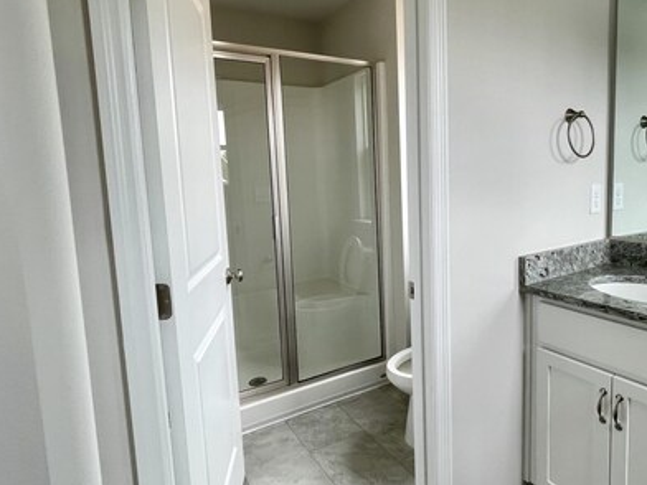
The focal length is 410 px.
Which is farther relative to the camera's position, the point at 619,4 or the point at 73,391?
the point at 619,4

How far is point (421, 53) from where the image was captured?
1186mm

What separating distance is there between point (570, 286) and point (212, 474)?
1345 millimetres

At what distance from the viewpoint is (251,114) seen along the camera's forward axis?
8.67 ft

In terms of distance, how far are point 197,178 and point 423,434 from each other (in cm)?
111

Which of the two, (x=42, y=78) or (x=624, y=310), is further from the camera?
(x=624, y=310)

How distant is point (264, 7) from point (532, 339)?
2.75 m

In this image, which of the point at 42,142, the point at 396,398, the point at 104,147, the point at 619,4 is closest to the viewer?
the point at 42,142

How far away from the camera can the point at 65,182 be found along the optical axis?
847 mm

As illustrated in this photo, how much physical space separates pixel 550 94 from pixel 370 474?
5.78 ft

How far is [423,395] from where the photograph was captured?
1385 millimetres

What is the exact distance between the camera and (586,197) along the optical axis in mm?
1561

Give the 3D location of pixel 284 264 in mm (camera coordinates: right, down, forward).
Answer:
(-209, 128, 2658)

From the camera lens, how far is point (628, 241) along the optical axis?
1584 millimetres

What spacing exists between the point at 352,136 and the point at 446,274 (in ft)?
5.64

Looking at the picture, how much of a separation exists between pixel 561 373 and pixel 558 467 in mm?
355

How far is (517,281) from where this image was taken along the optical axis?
145 cm

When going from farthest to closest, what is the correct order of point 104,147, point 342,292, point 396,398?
point 342,292 > point 396,398 > point 104,147

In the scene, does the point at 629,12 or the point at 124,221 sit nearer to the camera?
the point at 124,221

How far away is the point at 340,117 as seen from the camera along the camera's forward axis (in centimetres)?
284

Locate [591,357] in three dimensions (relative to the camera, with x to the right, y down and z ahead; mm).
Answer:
(870, 368, 1231)

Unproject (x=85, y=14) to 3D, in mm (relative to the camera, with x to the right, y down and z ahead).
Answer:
(-467, -466, 899)

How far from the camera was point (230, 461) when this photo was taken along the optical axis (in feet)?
5.45
